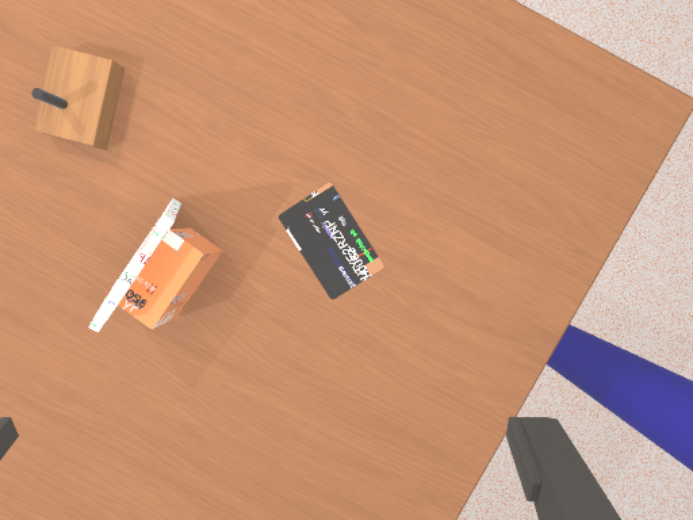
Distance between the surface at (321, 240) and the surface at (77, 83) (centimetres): 23.2
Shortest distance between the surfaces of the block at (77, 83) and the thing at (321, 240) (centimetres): 15.7
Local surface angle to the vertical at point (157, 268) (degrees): 90
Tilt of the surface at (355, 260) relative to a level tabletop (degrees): 0
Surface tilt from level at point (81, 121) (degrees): 0
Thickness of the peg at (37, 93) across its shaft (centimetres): 0.8
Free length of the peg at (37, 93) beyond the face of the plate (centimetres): 3.3
